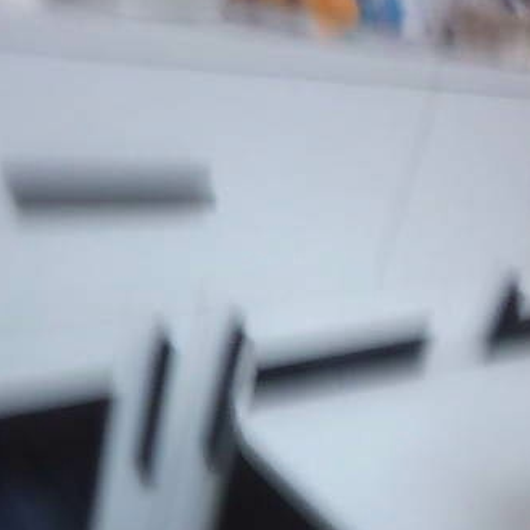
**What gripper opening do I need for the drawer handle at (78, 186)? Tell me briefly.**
About 3.0 cm, judging by the image.

